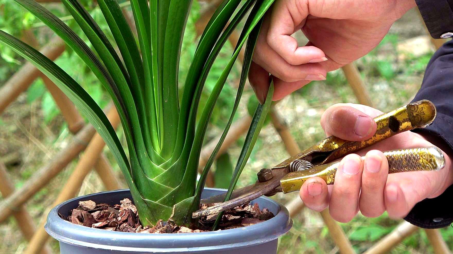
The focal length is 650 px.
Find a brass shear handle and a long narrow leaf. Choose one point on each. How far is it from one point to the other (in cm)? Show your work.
Brass shear handle: pixel (392, 157), depth ≈ 48.0 cm
Long narrow leaf: pixel (234, 108), depth ≈ 52.4 cm
Gap across the image ≈ 12.3 cm
Depth gap = 52.4 - 48.0 = 4.4 cm
Distance = sqrt(gap across the image^2 + depth gap^2) = sqrt(12.3^2 + 4.4^2) = 13.1 cm
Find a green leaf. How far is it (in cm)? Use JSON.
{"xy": [247, 145], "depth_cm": 51.9}
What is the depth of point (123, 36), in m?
0.522
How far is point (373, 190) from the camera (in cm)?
49.8
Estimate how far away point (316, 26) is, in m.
0.590
